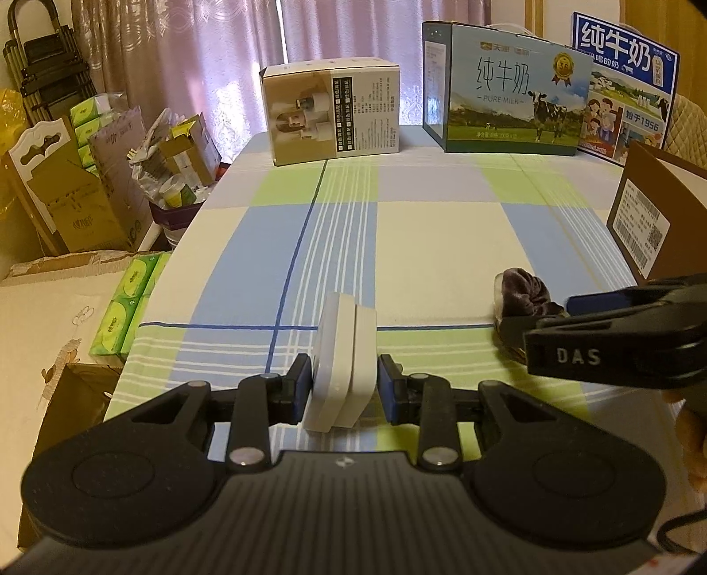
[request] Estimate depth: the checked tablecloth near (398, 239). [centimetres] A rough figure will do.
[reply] 31 centimetres
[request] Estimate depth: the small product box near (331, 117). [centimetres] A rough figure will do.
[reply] 40 centimetres
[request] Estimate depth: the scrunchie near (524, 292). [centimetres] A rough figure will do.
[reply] 20 centimetres
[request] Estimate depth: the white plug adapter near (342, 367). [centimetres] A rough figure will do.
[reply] 14 centimetres
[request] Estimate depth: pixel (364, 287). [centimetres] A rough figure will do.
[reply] 26 centimetres
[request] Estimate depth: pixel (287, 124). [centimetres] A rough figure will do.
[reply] 40 centimetres
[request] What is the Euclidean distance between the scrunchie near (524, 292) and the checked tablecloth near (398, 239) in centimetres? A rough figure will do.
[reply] 14 centimetres
